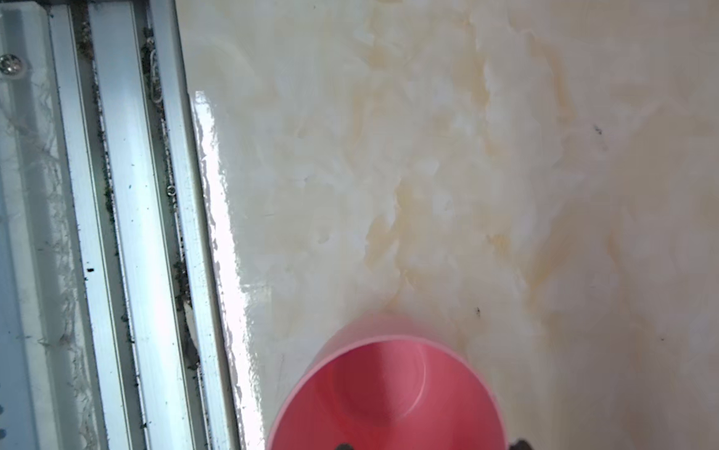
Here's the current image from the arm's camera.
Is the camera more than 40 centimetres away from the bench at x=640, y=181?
No
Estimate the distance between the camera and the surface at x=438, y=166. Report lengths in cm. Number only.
23.9
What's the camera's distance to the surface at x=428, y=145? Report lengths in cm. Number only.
24.0
